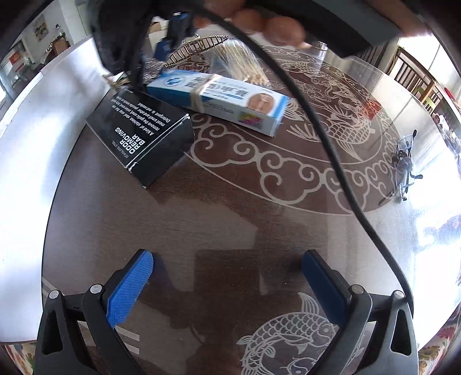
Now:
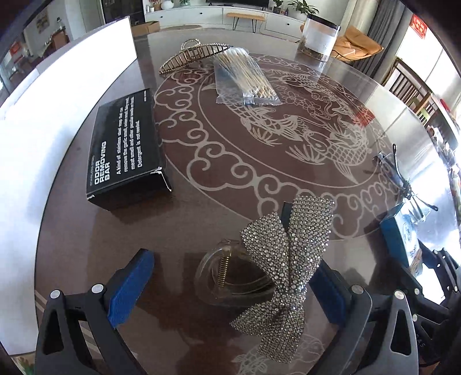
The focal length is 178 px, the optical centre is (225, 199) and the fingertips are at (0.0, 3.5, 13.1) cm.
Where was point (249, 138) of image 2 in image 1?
[250, 118]
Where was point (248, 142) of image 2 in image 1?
[249, 123]
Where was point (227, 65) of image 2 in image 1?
[223, 56]
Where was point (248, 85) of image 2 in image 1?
[240, 73]
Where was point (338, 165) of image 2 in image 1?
[341, 143]
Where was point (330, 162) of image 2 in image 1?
[332, 140]
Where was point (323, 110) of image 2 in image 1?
[323, 94]
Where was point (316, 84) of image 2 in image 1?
[316, 70]
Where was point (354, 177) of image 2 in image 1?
[357, 155]
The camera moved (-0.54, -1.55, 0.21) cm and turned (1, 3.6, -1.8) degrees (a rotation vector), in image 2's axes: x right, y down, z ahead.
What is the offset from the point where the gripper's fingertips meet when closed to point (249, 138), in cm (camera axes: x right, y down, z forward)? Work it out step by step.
Match in image 1: (250, 118)
Lens distortion: too large to triangulate
Estimated depth ≈ 14.4 cm
Right of the camera ≈ 2.0 cm
Down from the camera ≈ -5.3 cm
Offset = (right, down, depth) - fingertips = (2.0, -5.3, 14.4) - (0.0, 3.5, 13.1) = (2.0, -8.8, 1.3) cm
If I closed now, would that point be between the fingertips? no
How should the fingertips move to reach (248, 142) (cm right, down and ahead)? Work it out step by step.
Match in image 1: (249, 123)
Lens distortion: too large to triangulate
Estimated depth ≈ 14.2 cm
Right of the camera ≈ 1.9 cm
Down from the camera ≈ -4.7 cm
Offset = (right, down, depth) - fingertips = (1.9, -4.7, 14.2) - (0.0, 3.5, 13.1) = (1.9, -8.2, 1.1) cm
If I closed now, would that point be between the fingertips? no
